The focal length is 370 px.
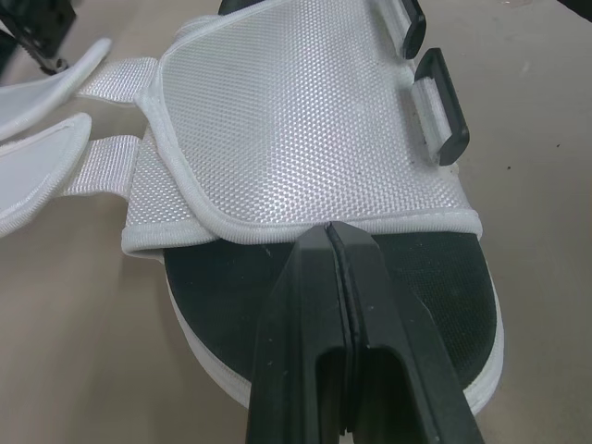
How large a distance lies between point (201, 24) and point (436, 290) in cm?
13.1

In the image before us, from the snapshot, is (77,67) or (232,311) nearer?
(232,311)

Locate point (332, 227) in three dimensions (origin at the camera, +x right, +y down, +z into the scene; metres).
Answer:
(0.009, 0.001, 0.091)

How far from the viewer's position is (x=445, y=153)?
0.10 m

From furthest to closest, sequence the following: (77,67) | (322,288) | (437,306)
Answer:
(77,67) → (437,306) → (322,288)

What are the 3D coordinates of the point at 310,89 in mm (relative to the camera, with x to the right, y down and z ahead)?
(4, -45, 124)

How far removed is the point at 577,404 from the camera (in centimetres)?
11.4

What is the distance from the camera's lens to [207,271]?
10.6 cm

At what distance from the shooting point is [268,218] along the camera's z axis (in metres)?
0.10

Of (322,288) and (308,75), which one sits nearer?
(322,288)

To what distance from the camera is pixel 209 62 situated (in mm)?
134

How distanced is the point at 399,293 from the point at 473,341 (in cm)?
4.2

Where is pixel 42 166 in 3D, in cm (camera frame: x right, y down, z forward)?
(-8.0, -1.7, 11.1)

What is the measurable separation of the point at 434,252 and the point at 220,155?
7.1 cm

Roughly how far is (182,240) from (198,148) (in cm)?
3.1

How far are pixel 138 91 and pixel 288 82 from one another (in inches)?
2.10

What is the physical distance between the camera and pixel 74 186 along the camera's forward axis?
4.34 inches

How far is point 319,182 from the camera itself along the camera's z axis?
0.11m

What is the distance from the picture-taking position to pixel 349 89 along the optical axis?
0.12 m

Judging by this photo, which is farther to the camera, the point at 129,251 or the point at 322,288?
the point at 129,251

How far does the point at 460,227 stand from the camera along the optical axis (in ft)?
0.35

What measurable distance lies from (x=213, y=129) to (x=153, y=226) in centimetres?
3.7

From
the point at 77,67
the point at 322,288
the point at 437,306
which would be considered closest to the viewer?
the point at 322,288
